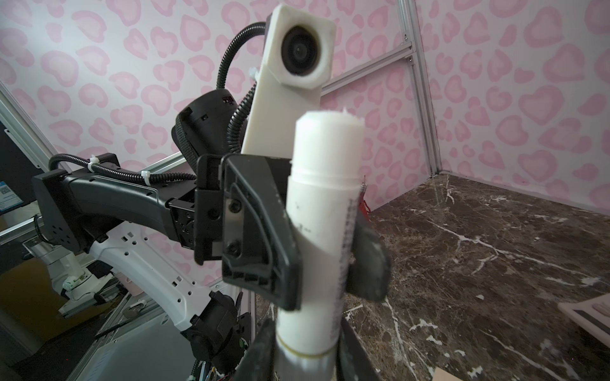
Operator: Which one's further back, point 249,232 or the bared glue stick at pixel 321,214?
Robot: point 249,232
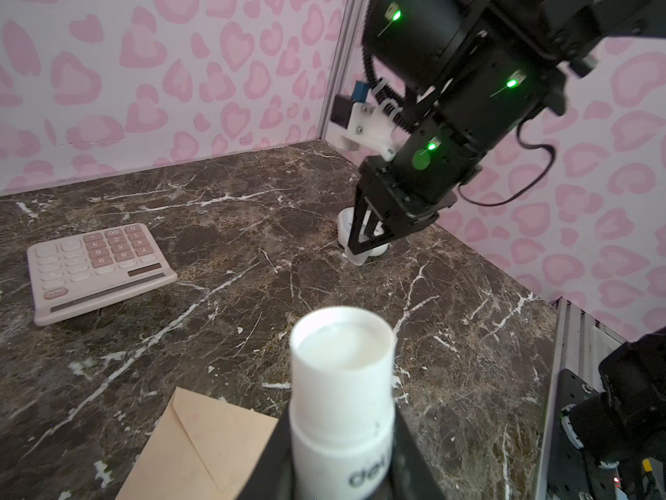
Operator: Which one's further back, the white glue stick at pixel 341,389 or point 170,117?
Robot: point 170,117
